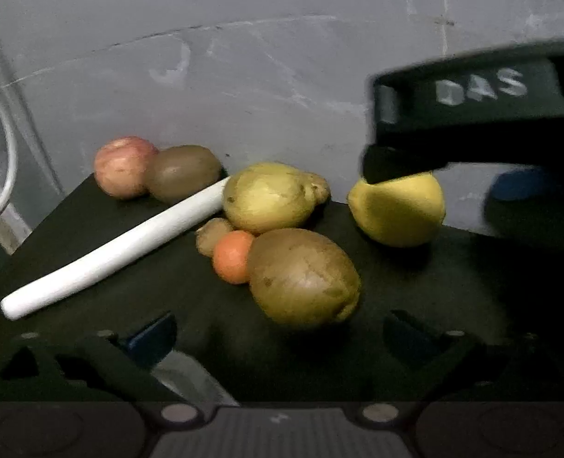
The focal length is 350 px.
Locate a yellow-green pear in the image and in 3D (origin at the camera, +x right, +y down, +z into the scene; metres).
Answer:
(271,197), at (-0.006, -0.019, 0.202)

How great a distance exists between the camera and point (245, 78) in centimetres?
22.0

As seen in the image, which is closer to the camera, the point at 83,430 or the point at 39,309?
the point at 83,430

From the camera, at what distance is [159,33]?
0.22 m

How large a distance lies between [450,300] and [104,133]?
14.71 inches

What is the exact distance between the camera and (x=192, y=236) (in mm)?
258

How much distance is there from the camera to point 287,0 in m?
0.17

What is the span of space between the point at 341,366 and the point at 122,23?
0.29 metres

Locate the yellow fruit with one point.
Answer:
(399, 210)

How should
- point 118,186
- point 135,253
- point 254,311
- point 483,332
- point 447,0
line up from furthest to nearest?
point 118,186
point 135,253
point 254,311
point 483,332
point 447,0

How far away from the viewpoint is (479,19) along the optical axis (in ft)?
0.42

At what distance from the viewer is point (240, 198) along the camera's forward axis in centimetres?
20.8

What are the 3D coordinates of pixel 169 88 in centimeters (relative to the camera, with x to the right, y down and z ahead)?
(-9.2, -11.6, 25.5)

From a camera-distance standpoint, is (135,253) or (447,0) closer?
(447,0)

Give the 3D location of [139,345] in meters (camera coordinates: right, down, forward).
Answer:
(-0.052, 0.043, 0.113)

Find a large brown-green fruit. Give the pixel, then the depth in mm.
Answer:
[304,274], 163 mm

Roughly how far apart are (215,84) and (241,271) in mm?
137

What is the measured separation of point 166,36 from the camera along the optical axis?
217 millimetres

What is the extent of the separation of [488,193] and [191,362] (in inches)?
8.25

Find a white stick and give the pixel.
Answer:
(114, 252)

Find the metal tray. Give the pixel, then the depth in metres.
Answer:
(183, 372), 0.164 metres

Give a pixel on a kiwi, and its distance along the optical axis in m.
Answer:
[181, 173], 0.259 m

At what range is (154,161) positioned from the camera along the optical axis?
264mm
